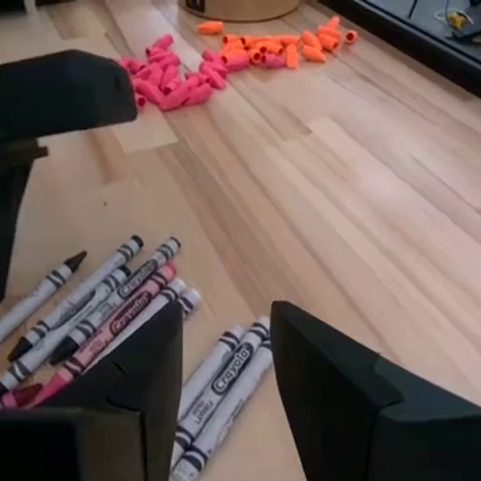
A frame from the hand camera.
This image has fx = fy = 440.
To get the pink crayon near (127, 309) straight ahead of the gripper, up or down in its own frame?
down
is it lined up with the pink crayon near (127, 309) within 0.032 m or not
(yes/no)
no
